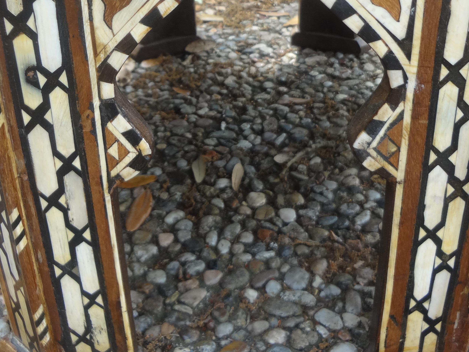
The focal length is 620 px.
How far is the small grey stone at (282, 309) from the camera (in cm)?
33.9
